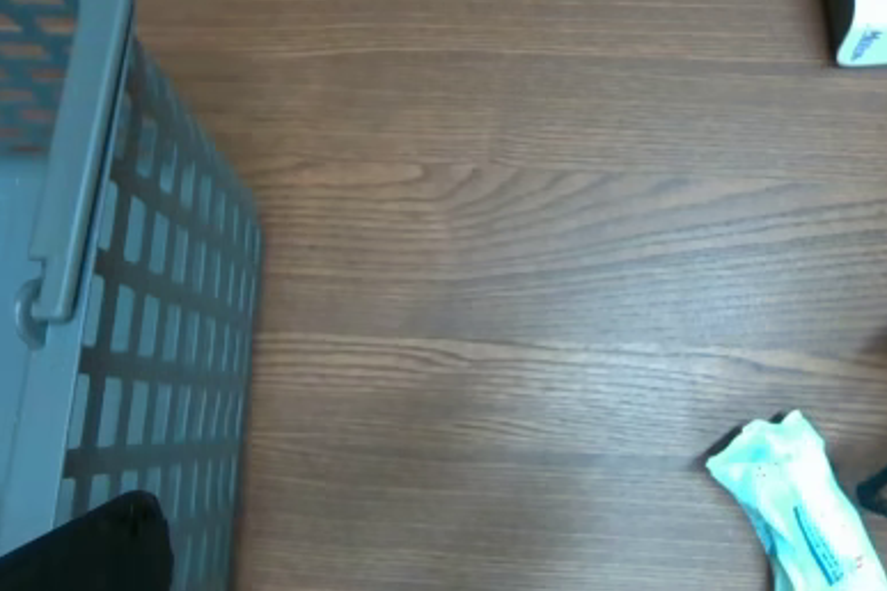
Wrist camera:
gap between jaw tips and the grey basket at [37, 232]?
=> 20.4cm.
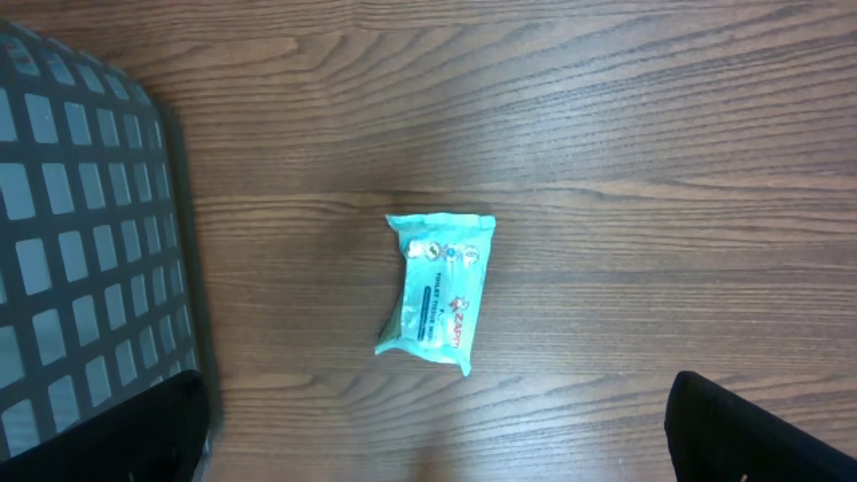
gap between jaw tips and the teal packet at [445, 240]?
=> 25.0cm.
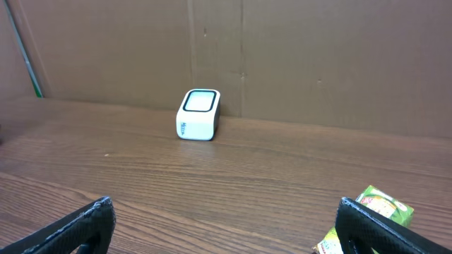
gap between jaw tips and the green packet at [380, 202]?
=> 27.6cm.
